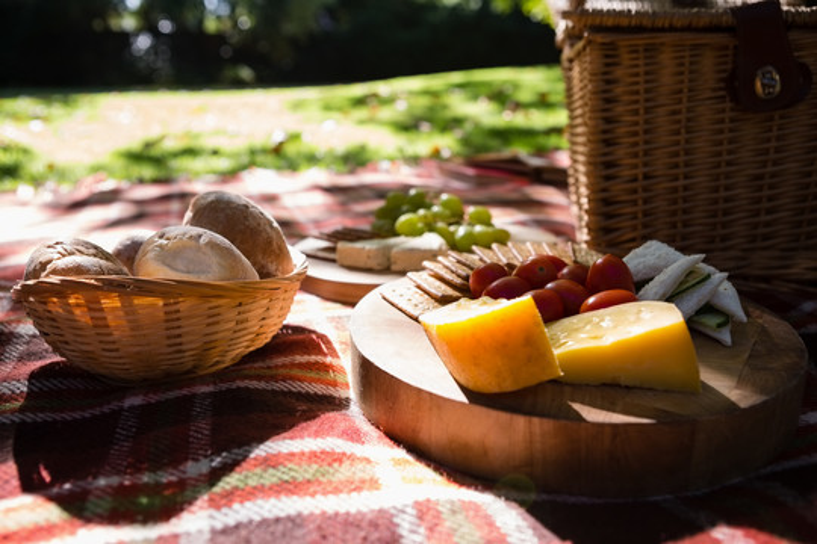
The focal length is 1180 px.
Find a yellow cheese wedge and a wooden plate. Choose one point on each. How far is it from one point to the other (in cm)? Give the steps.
Yellow cheese wedge: at (627, 348), depth ≈ 77.2 cm
Wooden plate: at (586, 416), depth ≈ 75.0 cm
Difference in the image plane ≈ 5.2 cm
Depth difference = 77.2 − 75.0 = 2.2 cm
Straight-line distance = √(difference in the image plane² + depth difference²) = √(5.2² + 2.2²) = 5.6 cm
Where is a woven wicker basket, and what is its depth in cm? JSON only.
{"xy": [158, 322], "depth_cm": 84.7}
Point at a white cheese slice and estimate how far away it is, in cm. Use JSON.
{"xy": [368, 253], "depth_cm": 115.8}
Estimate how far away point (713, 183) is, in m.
1.097
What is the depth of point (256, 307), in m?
0.895
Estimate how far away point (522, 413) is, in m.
0.759
